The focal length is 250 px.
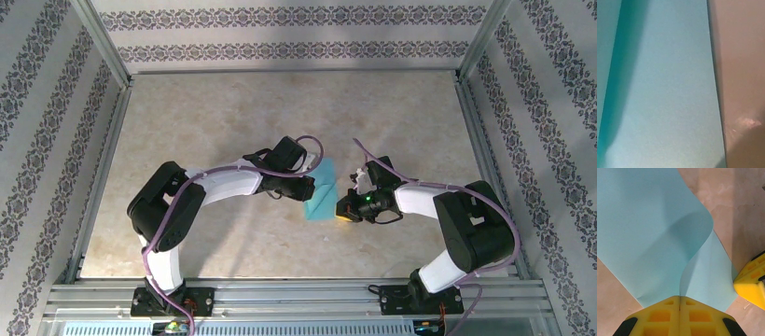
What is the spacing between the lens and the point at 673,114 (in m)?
0.087

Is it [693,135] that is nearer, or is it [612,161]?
[693,135]

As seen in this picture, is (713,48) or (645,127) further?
(645,127)

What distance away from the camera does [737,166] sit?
7.1 cm

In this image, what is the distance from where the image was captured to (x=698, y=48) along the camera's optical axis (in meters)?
0.070

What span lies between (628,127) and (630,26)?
4.6 centimetres

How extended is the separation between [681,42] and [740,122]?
0.093ft

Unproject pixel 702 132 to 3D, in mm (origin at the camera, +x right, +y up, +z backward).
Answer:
(7, -15, -78)

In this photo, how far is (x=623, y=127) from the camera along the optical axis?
0.385 feet

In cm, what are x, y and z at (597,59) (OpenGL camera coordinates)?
(-2.7, 0.8, -8.5)

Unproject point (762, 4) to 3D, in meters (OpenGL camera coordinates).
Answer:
(0.017, 0.017, -0.054)

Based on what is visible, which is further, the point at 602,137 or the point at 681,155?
the point at 602,137

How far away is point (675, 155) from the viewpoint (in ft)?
0.304

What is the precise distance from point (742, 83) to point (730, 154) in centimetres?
2.3

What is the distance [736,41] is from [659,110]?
4.2cm

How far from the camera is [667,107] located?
0.288ft

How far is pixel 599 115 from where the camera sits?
0.107 metres

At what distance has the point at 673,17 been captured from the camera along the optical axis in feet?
0.244

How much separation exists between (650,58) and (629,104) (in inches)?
1.09

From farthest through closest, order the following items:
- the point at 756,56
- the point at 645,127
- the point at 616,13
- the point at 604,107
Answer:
the point at 604,107 > the point at 645,127 > the point at 616,13 > the point at 756,56

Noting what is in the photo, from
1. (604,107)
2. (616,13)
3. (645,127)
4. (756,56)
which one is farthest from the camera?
(604,107)

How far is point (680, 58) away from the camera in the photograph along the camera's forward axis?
0.077 metres

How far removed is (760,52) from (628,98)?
2.54 inches
